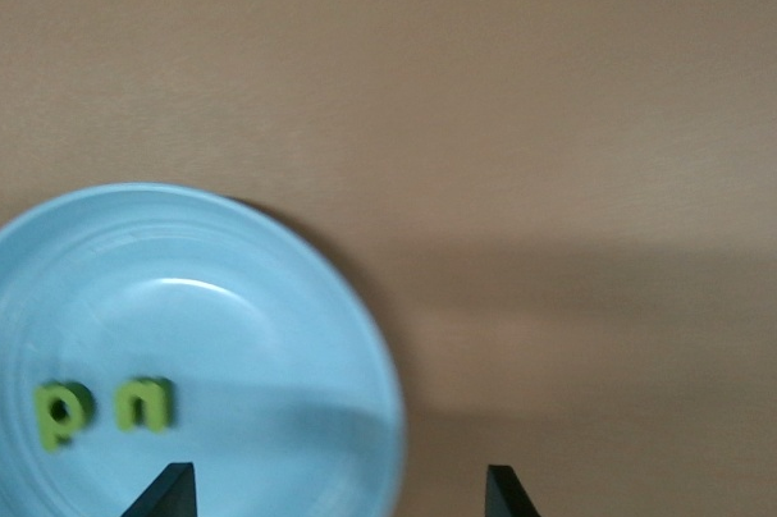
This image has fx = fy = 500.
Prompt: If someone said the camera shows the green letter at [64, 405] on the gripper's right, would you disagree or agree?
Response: disagree

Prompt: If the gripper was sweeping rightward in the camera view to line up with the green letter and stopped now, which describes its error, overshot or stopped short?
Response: overshot

